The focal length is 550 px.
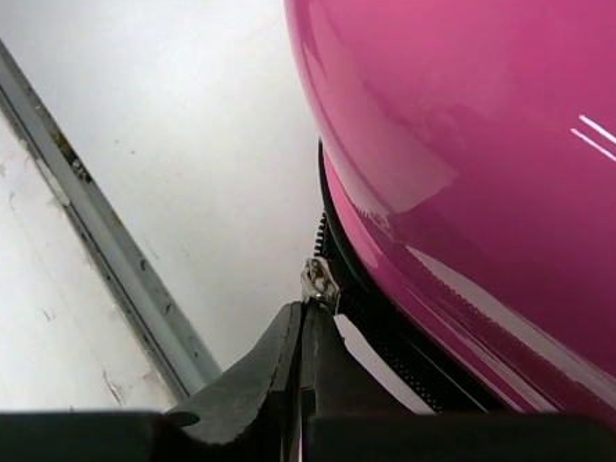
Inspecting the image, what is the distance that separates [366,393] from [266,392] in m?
0.016

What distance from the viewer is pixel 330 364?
0.097m

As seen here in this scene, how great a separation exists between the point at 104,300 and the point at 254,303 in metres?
0.080

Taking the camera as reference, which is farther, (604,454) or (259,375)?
(259,375)

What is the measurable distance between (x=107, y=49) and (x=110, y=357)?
0.182 metres

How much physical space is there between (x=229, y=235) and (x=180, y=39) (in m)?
0.126

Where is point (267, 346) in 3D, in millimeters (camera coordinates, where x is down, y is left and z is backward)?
(23, 8, -108)

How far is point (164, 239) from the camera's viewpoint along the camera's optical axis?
0.287 metres

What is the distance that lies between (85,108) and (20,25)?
8.5cm

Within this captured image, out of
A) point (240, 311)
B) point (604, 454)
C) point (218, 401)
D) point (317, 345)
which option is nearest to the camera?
point (604, 454)

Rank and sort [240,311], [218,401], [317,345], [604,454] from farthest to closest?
1. [240,311]
2. [317,345]
3. [218,401]
4. [604,454]

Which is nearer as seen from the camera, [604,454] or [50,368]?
[604,454]

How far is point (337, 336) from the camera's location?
114 mm

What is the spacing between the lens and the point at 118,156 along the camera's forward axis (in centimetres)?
30.8

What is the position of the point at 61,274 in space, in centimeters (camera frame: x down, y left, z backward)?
(2.3, 13.0, -29.2)

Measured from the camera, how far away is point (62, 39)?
0.341 m

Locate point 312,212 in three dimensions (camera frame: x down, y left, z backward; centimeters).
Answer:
(-0.9, -0.2, -27.2)

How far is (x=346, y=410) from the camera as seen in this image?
0.252ft

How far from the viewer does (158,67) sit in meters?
0.319

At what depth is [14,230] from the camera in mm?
307

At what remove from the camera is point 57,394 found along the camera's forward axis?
273 mm

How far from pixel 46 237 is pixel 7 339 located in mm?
57

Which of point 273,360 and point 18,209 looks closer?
point 273,360
